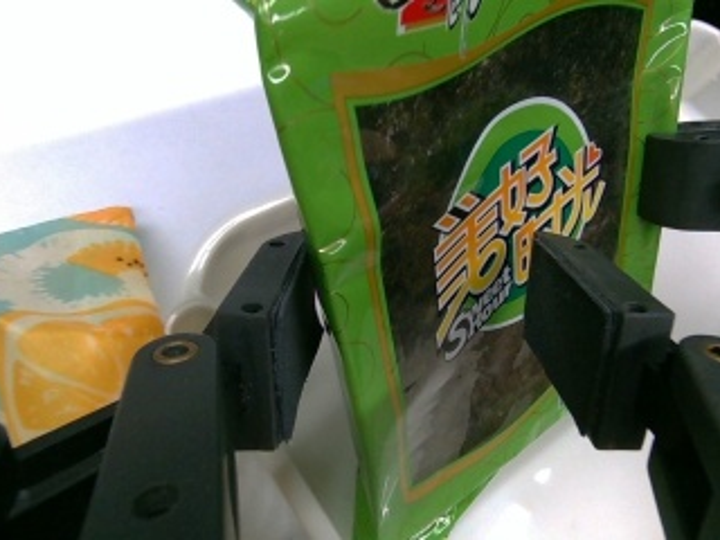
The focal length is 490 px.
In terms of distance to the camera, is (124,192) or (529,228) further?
(124,192)

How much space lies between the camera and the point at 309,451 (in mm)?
138

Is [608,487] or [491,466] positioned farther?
[608,487]

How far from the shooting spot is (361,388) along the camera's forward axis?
3.28 inches

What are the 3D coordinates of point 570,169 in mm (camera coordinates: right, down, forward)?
(45, -21, 101)

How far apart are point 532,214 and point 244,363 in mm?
63

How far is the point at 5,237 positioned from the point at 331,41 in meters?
0.11

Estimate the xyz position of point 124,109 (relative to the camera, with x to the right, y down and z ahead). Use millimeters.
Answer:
(-83, -57, 176)

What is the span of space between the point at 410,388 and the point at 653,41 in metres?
0.10

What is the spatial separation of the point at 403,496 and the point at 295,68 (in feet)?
0.27

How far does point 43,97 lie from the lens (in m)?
0.17

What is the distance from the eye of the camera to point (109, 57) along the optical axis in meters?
0.18

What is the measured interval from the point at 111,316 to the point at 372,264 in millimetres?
59

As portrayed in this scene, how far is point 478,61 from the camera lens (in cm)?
8.3

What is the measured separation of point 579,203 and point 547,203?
0.01 meters

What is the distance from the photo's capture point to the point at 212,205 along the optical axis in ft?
0.55

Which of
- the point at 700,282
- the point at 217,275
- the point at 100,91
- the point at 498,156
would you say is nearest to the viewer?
the point at 498,156

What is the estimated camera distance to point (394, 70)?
0.07 meters

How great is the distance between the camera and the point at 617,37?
10.3 cm

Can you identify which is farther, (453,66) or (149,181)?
(149,181)

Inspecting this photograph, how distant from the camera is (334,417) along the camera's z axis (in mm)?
143

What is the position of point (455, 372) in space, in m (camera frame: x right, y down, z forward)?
(0.020, 0.021, 0.099)

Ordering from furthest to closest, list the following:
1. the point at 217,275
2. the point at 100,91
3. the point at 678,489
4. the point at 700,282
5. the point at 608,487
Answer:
the point at 700,282 > the point at 100,91 > the point at 608,487 > the point at 217,275 > the point at 678,489
